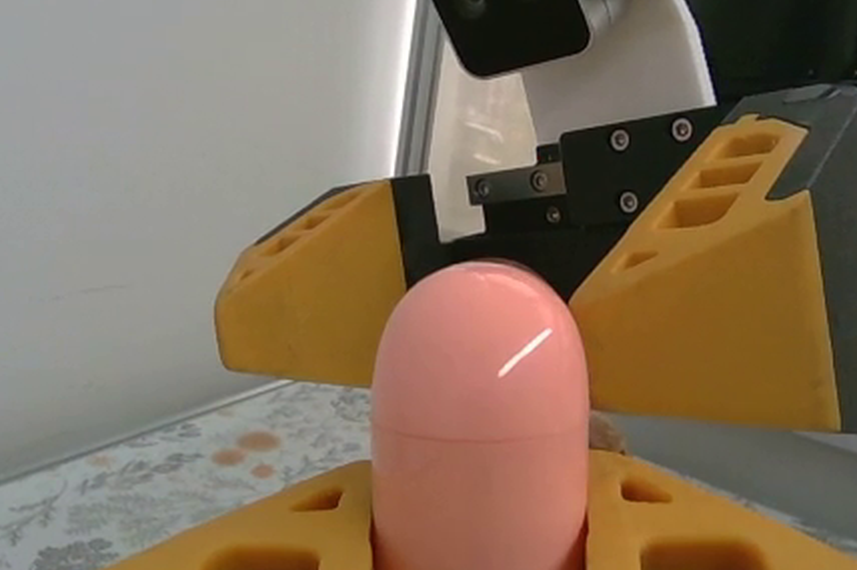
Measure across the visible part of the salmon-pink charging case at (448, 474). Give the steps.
Real size ≈ 2.0 cm
Opposite edges: (373, 474), (587, 474)
Size in the image = 587 - 373 = 214 px
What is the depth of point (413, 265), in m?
0.215
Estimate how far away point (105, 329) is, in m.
0.733
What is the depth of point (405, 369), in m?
0.071
